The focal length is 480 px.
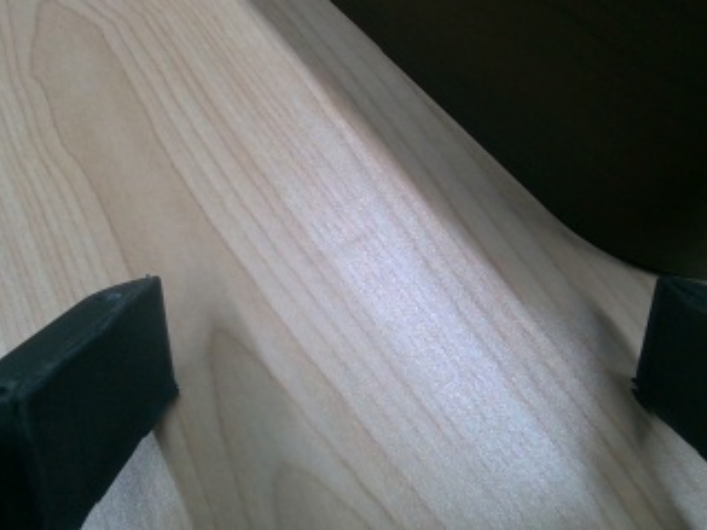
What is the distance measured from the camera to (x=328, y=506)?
105 millimetres

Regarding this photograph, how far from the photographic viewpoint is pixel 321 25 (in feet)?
0.586

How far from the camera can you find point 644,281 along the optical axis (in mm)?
129

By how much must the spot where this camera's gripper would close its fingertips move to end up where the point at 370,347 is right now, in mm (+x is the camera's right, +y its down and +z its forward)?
(-7, 14, 9)

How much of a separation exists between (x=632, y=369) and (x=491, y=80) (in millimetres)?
86

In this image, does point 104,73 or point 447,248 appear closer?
point 447,248

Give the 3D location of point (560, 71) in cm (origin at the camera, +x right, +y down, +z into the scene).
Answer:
(5.0, -4.7, 11.5)

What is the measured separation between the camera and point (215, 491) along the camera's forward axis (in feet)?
0.350

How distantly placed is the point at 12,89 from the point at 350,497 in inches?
6.80

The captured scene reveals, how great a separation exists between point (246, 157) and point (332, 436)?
87 millimetres

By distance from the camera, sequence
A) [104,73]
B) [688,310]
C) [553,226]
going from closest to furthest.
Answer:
1. [688,310]
2. [553,226]
3. [104,73]

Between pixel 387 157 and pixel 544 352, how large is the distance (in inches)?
2.86

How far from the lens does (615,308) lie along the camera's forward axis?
0.124 m

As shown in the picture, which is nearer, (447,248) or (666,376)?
(666,376)

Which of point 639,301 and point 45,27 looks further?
point 45,27

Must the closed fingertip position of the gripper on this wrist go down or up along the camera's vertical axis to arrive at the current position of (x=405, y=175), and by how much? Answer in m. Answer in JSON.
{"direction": "up", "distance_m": 0.034}

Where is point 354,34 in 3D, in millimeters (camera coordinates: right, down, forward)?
(0, -85, 176)

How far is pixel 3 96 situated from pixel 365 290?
0.470 ft

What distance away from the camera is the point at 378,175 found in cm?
14.5

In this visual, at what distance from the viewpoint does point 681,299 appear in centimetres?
7.9

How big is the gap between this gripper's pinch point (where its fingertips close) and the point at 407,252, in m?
0.023

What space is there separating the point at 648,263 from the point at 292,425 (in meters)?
0.103

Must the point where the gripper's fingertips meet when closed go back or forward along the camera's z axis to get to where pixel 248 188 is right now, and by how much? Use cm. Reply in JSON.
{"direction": "forward", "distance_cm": 3.2}

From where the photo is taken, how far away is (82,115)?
160mm

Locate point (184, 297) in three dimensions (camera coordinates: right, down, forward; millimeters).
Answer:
(-45, 8, 129)

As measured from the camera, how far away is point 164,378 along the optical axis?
90mm

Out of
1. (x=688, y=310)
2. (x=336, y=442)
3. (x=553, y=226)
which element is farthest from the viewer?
(x=553, y=226)
